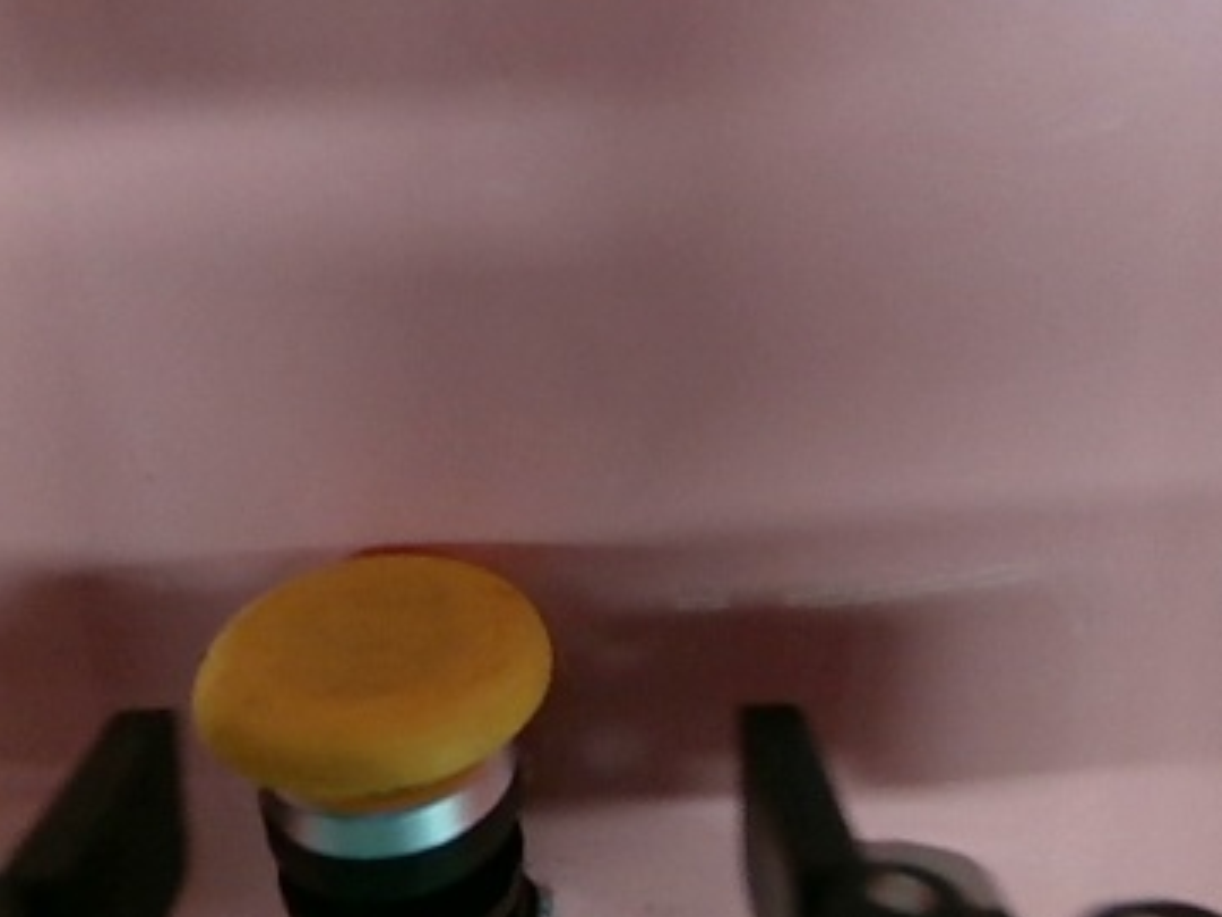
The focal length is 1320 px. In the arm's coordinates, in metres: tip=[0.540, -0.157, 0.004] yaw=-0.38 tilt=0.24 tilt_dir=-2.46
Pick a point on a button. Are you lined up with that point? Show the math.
Button: at (378, 782)
Spot straight below the gripper: (461, 772)
Error right in the image ≈ -0.004 m
Error up in the image ≈ 0.019 m
Image right, in the arm's axes = (cos(yaw), sin(yaw)) = (cos(-0.38), sin(-0.38)) = (0.929, -0.371)
Image up, in the arm's axes = (-sin(yaw), cos(yaw)) = (0.371, 0.929)
Move = error right × image right + error up × image up = -0.004 × (0.929, -0.371) + 0.019 × (0.371, 0.929) = (0.003, 0.019) m
New position = tip + move = (0.540, -0.157) + (0.003, 0.019) = (0.543, -0.138) m
Length of the move = √(0.003² + 0.019²) = 0.019 m
Lined up (within 0.02 m)? 0.019 < 0.02, so yes
